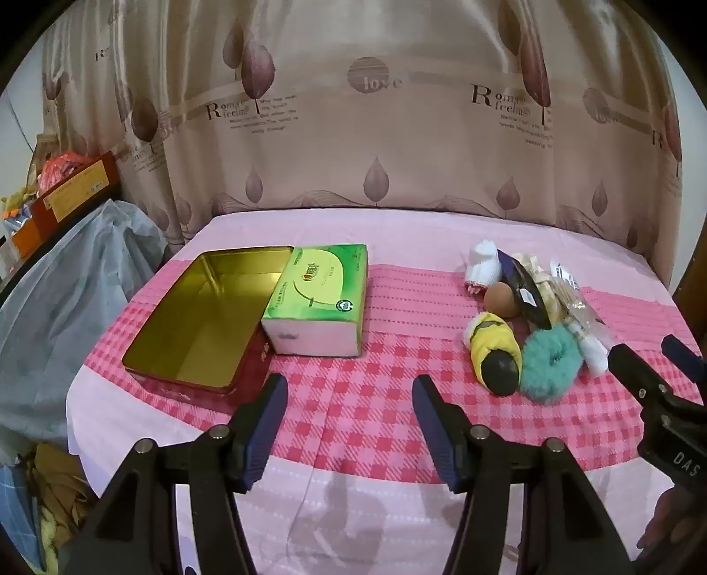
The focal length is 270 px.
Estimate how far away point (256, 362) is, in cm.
26.3
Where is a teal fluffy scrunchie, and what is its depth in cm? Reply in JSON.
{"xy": [550, 365], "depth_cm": 22.3}
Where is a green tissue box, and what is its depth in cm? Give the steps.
Location: (318, 301)
Endpoints: (271, 295), (364, 302)
Size in the image = sqrt((364 - 271)**2 + (302 - 295)**2) = 93 px
Real size ~ 10.0 cm
Depth = focal length * real size / size in the image = 270 * 10.0 / 93 = 29.0 cm
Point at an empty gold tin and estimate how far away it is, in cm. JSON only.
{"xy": [199, 319], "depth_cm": 36.5}
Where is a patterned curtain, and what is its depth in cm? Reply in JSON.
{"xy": [354, 133], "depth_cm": 47.7}
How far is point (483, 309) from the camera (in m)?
0.33
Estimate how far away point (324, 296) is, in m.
0.28
